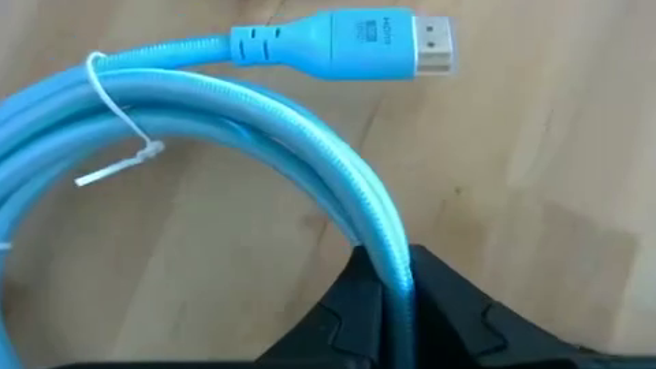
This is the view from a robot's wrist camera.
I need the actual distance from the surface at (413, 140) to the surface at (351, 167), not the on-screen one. Approximately 0.050m.
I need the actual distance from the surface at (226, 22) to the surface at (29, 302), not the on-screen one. Approximately 0.105m.
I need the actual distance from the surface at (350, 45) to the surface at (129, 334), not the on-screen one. Approximately 0.104m.
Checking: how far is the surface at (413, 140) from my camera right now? Approximately 0.137m.
